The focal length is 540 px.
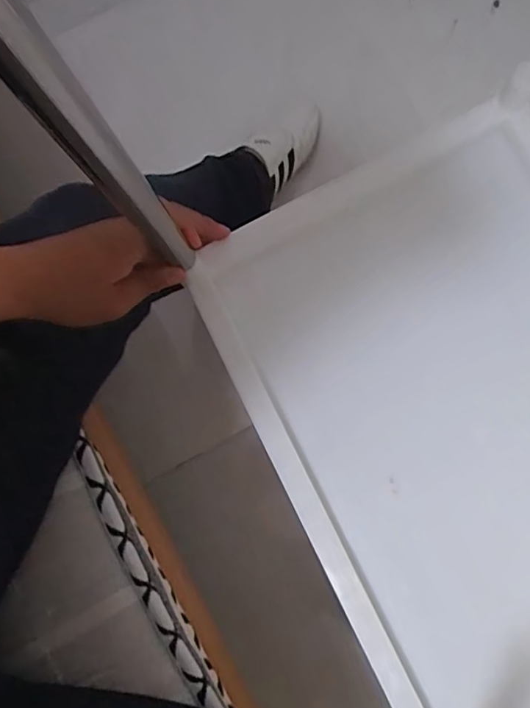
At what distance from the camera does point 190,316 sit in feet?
2.661

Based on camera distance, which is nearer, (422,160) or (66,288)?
(66,288)

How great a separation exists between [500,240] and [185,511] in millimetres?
609

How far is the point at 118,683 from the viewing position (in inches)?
17.69

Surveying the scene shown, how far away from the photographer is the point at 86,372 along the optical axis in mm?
450

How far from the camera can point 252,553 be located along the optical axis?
0.797m

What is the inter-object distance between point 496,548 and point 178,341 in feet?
1.892

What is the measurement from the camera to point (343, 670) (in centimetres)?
70.0

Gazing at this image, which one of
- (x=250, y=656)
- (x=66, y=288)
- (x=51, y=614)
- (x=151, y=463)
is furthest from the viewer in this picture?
(x=151, y=463)

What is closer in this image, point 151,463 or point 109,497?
point 109,497

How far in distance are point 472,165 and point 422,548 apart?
0.293m

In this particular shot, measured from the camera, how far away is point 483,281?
0.412 m

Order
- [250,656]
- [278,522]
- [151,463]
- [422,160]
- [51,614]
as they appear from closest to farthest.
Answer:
[422,160], [51,614], [250,656], [278,522], [151,463]

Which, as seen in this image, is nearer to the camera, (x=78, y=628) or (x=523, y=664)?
(x=523, y=664)

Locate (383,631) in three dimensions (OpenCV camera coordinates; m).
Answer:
(0.086, 0.201, 0.386)

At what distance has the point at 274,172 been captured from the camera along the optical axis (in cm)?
81.5

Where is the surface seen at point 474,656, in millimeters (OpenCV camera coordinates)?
(151, 218, 380)

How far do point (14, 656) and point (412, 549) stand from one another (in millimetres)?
334

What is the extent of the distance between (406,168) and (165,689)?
1.523 ft

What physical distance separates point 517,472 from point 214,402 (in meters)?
0.608

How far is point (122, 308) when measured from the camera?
1.255 feet

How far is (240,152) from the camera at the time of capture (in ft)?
2.619

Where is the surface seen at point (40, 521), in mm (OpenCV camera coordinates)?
(-186, 139, 453)
